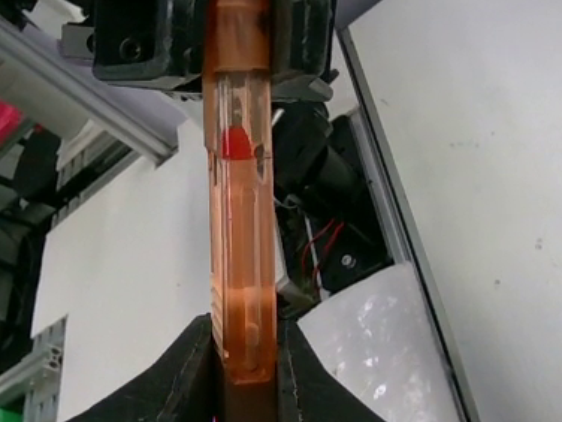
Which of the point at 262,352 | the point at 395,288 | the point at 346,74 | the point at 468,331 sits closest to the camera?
the point at 262,352

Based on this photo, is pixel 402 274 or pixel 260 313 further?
pixel 402 274

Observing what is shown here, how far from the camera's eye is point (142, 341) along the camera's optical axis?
679 millimetres

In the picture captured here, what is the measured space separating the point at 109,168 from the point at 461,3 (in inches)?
25.12

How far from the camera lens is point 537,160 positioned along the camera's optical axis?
46.7 centimetres

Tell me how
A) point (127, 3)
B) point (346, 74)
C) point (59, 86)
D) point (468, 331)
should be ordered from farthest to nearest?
point (59, 86)
point (346, 74)
point (468, 331)
point (127, 3)

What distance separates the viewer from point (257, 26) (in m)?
0.11

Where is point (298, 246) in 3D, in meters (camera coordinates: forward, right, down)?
(0.587, 0.017, 0.036)

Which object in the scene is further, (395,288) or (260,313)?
(395,288)

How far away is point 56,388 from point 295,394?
29.68 inches

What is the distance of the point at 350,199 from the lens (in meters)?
0.55

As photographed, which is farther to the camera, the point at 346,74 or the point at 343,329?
the point at 346,74

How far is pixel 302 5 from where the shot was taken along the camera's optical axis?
3.97 inches

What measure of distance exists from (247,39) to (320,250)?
1.492ft

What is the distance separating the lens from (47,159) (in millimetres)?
1670

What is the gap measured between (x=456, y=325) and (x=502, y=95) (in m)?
0.21

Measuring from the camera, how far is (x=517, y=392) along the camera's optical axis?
0.39 m

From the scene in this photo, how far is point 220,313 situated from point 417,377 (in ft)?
1.16

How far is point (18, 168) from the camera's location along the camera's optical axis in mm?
1780

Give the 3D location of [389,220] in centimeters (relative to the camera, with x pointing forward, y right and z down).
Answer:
(52.5, 9.6, 0.9)

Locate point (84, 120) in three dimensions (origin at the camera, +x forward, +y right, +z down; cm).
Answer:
(110.2, -36.7, -16.8)

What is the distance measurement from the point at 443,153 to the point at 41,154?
1.46m

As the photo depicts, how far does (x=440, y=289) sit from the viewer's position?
1.530 ft
